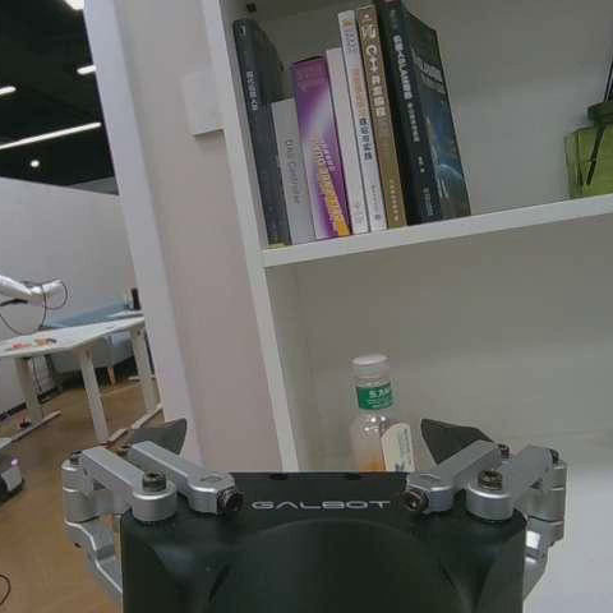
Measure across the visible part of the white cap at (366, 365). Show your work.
Real size ≈ 4.1 cm
Opposite edges: (353, 365), (388, 365)
Size in the image = 388 − 353 = 35 px
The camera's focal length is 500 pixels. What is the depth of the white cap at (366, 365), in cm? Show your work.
Depth = focal length × real size / size in the image = 500 × 4.1 / 35 = 58.6 cm
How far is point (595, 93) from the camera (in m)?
0.678
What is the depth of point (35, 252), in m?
5.056
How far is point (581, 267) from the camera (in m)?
0.716
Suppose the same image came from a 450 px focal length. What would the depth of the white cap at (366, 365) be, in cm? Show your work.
Depth = focal length × real size / size in the image = 450 × 4.1 / 35 = 52.7 cm
